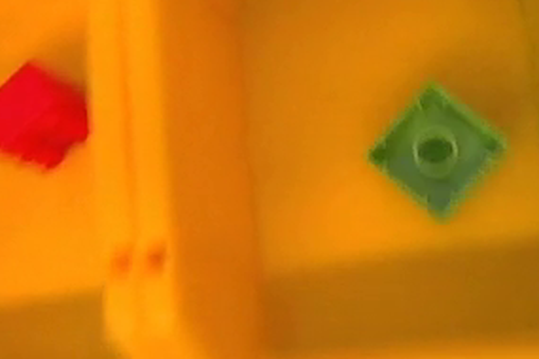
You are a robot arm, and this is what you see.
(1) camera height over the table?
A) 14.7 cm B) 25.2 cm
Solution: B
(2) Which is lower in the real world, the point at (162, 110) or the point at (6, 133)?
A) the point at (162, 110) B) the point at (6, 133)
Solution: B
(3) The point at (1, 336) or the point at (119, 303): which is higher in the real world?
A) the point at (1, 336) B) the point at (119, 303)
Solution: B
